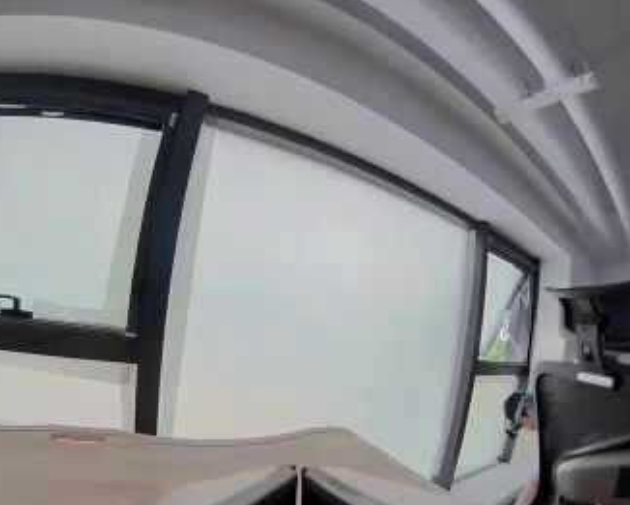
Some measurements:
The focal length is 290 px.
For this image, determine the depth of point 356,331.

127.7 centimeters.

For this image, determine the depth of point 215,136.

110.7 centimeters.

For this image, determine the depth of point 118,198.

89.0 centimeters.

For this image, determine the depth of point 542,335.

194.0 centimeters.

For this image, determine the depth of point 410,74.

111.4 centimeters.

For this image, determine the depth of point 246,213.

111.7 centimeters.

